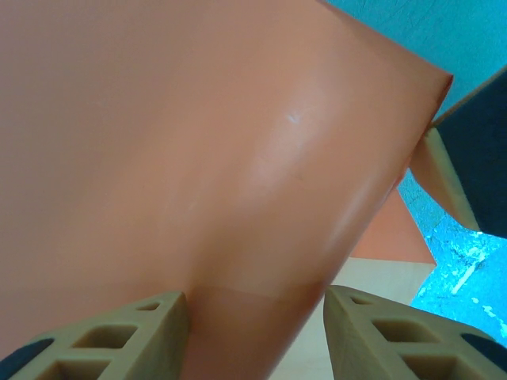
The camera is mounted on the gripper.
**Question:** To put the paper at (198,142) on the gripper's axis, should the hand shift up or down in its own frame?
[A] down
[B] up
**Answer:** B

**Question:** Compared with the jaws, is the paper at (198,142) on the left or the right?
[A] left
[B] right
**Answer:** A

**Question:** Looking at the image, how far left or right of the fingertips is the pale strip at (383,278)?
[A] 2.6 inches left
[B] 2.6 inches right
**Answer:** B

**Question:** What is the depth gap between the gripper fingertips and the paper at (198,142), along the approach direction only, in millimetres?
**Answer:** 16 millimetres

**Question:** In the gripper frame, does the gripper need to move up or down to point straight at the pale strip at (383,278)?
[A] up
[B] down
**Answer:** B

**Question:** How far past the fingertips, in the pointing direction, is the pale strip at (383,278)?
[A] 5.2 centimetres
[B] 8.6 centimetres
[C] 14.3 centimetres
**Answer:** A

